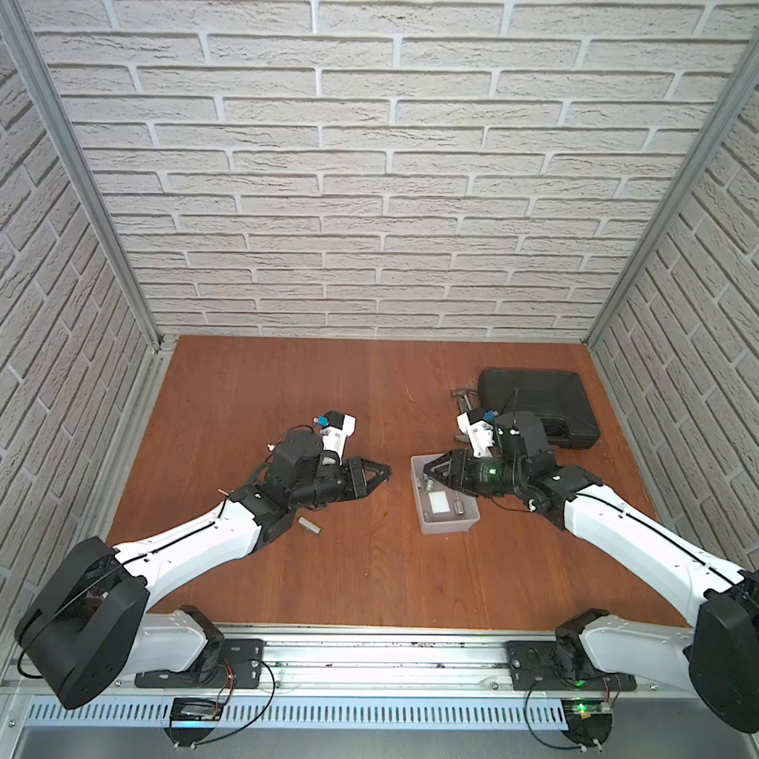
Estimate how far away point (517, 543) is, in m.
0.89
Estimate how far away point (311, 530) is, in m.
0.89
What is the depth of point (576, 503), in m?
0.57
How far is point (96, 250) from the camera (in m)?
0.99
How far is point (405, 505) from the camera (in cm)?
93.5
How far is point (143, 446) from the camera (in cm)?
102.5
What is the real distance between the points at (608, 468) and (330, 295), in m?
0.76
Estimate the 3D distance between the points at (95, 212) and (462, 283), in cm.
83.3
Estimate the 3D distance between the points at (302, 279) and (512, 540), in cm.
74.7
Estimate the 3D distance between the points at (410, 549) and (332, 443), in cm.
29.4
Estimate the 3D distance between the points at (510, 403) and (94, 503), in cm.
93.9
